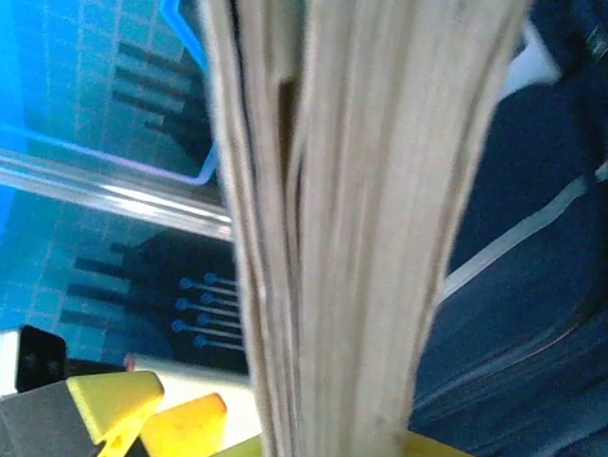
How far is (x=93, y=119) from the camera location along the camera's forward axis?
28.01 inches

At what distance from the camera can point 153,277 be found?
32.87 inches

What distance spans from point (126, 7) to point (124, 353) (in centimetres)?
48.8

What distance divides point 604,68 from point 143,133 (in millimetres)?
611

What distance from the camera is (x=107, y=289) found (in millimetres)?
801

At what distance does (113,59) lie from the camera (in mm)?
609

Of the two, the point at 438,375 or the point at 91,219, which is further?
the point at 91,219

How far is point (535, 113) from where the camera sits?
26.8cm

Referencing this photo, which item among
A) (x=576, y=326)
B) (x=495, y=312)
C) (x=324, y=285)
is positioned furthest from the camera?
(x=495, y=312)

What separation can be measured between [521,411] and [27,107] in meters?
0.71

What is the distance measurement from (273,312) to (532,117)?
25.9 centimetres

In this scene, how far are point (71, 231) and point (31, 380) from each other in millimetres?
573

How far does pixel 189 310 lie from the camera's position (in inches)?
32.92

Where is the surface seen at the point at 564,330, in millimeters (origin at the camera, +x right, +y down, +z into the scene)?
(114, 44, 211)

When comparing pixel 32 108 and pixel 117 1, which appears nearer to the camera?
pixel 117 1

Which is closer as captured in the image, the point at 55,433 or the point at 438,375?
the point at 55,433

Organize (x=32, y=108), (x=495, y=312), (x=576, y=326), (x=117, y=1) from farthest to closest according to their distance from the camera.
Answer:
(x=32, y=108), (x=117, y=1), (x=495, y=312), (x=576, y=326)

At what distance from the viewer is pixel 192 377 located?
22.20 inches

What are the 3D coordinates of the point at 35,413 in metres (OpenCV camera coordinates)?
(-0.118, 0.082, 0.221)

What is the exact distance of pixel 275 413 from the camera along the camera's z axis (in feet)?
0.17

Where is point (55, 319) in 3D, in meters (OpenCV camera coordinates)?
(-0.369, 0.136, 0.756)

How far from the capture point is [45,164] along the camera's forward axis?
2.641ft

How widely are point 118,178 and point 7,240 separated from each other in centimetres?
18.7
